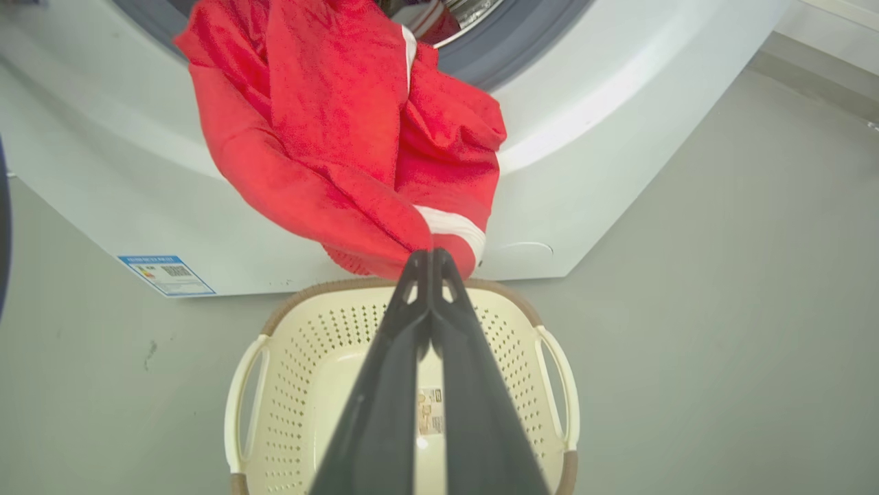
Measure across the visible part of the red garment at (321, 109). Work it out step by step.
Physical span ≈ 22.3 cm
Endpoints: (188, 22), (488, 219)
Span in the image = √((488 − 188)² + (219 − 22)²) = 359 px
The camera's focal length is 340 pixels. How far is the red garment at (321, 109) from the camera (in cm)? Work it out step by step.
Depth = focal length × physical span ÷ span in the image = 340 × 22.3 ÷ 359 = 21.1 cm
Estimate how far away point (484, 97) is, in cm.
24.3
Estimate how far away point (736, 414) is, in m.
0.48
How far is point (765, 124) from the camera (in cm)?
95.9
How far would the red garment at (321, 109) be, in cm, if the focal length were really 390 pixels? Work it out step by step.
Depth = focal length × physical span ÷ span in the image = 390 × 22.3 ÷ 359 = 24.2 cm
